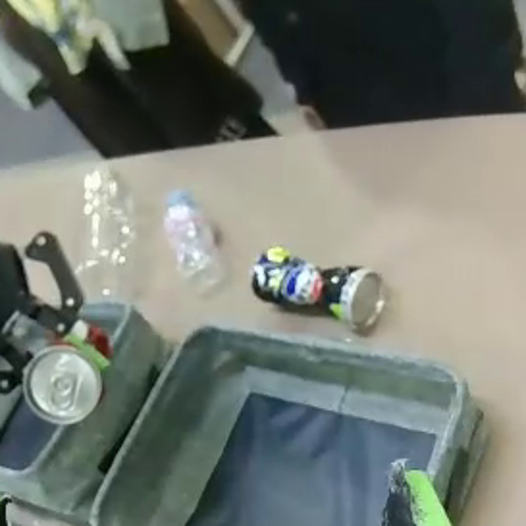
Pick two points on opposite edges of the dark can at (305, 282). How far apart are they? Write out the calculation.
Physical span ≈ 13.3 cm
Endpoints: (255, 267), (382, 306)
Apparent span = √((382 - 255)² + (306 - 267)²) = 133 px
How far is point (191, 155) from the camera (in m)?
0.985
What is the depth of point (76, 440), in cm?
66.2
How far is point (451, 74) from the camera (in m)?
0.811
